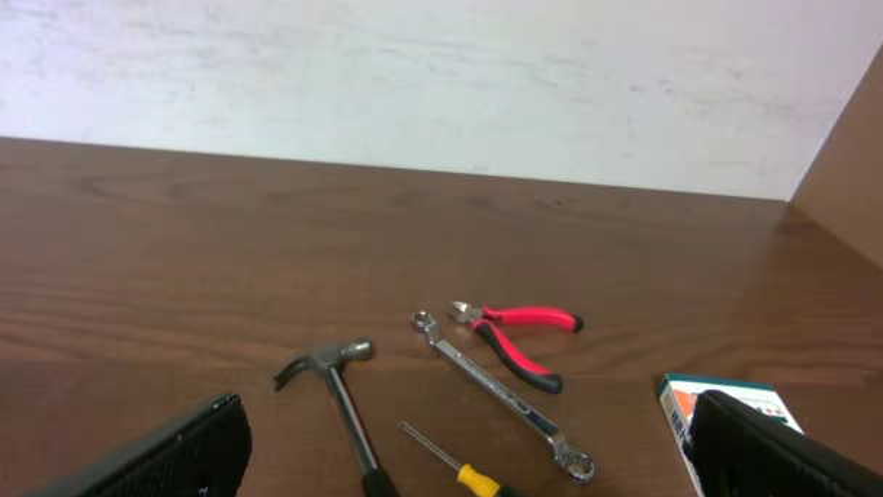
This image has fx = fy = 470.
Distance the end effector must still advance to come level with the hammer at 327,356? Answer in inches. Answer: 7 inches
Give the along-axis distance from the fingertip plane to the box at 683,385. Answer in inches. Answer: 7 inches
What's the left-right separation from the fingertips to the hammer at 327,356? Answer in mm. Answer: left by 89 millimetres
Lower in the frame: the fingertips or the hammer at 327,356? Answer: the fingertips
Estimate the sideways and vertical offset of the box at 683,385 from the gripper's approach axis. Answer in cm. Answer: right by 15 centimetres / down by 14 centimetres
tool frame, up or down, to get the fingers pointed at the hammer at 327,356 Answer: down
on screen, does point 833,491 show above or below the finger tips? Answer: below
